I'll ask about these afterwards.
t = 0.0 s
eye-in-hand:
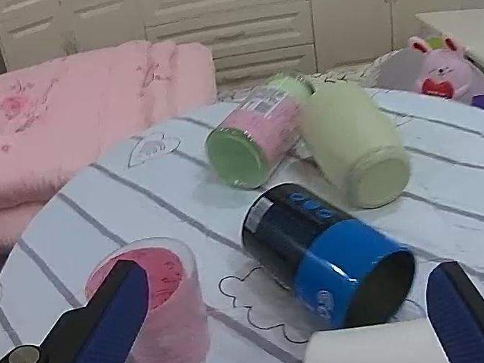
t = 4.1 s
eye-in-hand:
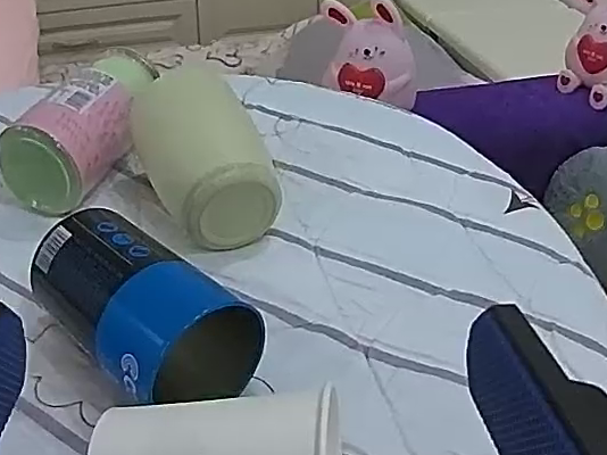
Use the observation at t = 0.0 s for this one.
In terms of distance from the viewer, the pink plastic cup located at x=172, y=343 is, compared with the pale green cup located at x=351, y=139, closer.
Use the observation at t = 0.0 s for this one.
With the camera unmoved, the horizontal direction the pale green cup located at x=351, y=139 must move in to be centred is left.
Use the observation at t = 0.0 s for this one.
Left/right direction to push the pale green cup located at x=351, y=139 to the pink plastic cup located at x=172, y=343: left.
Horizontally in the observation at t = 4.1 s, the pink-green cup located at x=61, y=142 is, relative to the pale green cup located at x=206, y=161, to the left.
